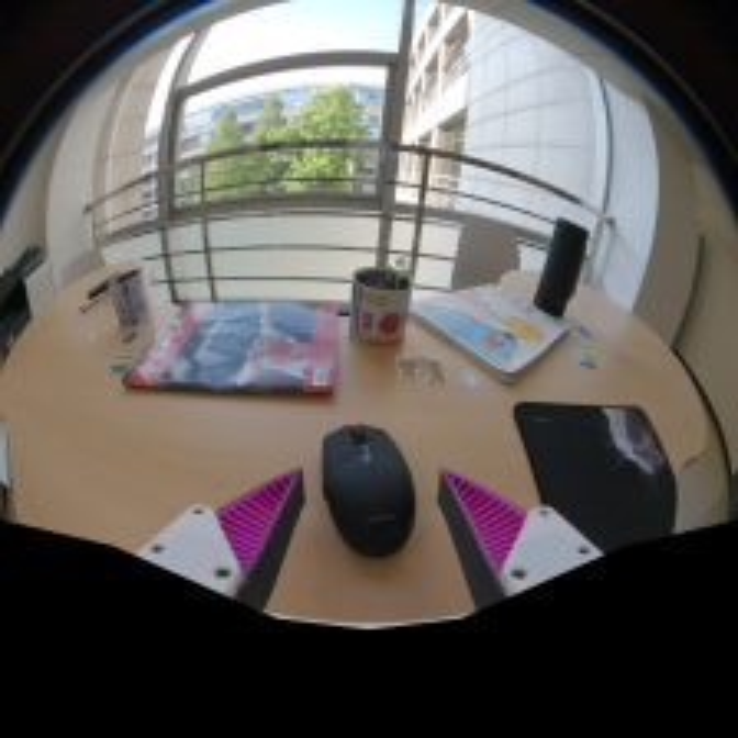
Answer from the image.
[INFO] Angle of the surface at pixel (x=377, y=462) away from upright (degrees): 80
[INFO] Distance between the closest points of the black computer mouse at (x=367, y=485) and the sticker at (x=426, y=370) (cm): 10.5
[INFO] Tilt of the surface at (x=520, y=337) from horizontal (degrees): 0
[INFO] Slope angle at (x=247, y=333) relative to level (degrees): 1
